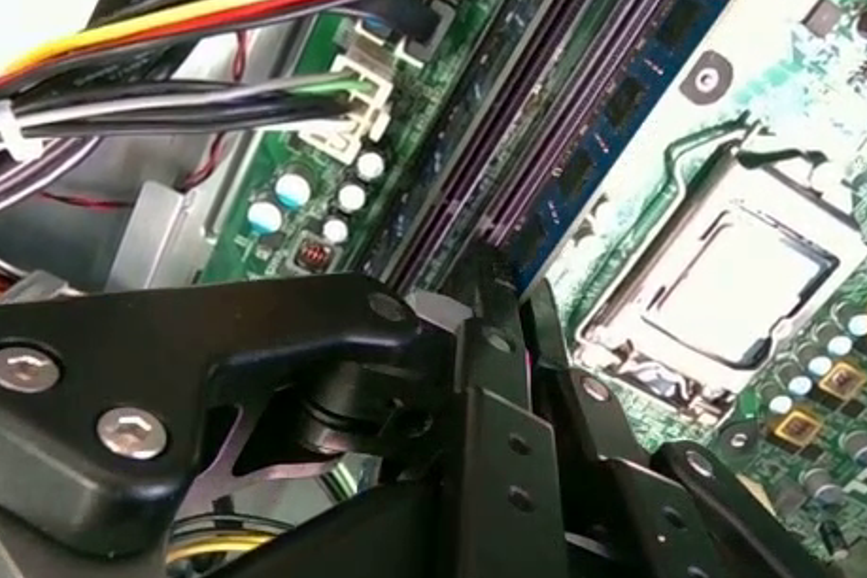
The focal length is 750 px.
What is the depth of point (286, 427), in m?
0.11
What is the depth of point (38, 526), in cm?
7.0
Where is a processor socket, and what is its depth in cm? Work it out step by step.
Pixel: (754, 250)
Opposite edges: (643, 389), (805, 187)
Size in pixels = √((805 - 643)² + (389 - 187)²) = 259 px
True size ≈ 6.5 cm
Depth = focal length · true size / size in pixels = 750 · 6.5 / 259 = 18.8 cm
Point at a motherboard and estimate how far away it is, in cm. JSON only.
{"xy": [762, 150], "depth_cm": 17.3}
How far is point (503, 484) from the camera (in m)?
0.09
